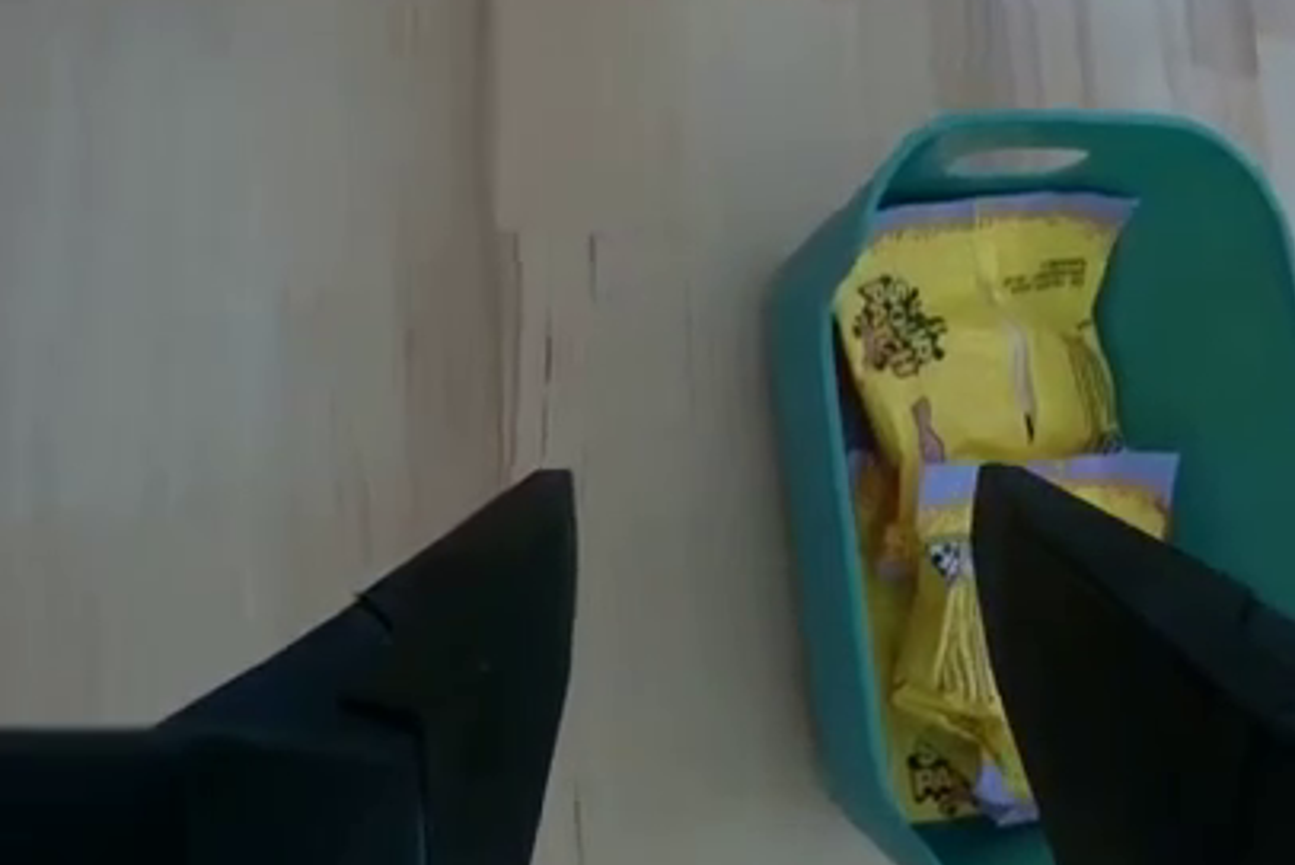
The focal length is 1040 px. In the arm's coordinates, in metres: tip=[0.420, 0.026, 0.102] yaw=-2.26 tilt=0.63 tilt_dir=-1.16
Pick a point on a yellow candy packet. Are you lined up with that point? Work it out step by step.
Yellow candy packet: at (945, 691)
Spot straight below the gripper: (535, 524)
Error right in the picture ≈ 0.076 m
Error up in the picture ≈ -0.032 m
Picture right, in the arm's axes = (cos(yaw), sin(yaw)) = (cos(-2.26), sin(-2.26)) = (-0.636, -0.772)
Picture up, in the arm's axes = (-sin(yaw), cos(yaw)) = (0.772, -0.636)
Move = error right * picture right + error up * picture up = 0.076 * (-0.636, -0.772) + (-0.032) * (0.772, -0.636) = (-0.073, -0.038) m
Target = tip + move = (0.420, 0.026) + (-0.073, -0.038) = (0.347, -0.012) m
Length of the move = sqrt((-0.073)^2 + (-0.038)^2) = 0.082 m
Lined up (within 0.02 m)? 0.082 >= 0.02, so no
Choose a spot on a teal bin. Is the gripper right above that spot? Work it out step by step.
Teal bin: at (1200, 298)
Spot straight below the gripper: (535, 524)
Error right in the picture ≈ 0.142 m
Error up in the picture ≈ 0.050 m
Picture right, in the arm's axes = (cos(yaw), sin(yaw)) = (cos(-2.26), sin(-2.26)) = (-0.636, -0.772)
Picture up, in the arm's axes = (-sin(yaw), cos(yaw)) = (0.772, -0.636)
Move = error right * picture right + error up * picture up = 0.142 * (-0.636, -0.772) + 0.050 * (0.772, -0.636) = (-0.052, -0.141) m
Target = tip + move = (0.420, 0.026) + (-0.052, -0.141) = (0.368, -0.115) m
Length of the move = sqrt((-0.052)^2 + (-0.141)^2) = 0.150 m
Lined up (within 0.02 m)? 0.150 >= 0.02, so no
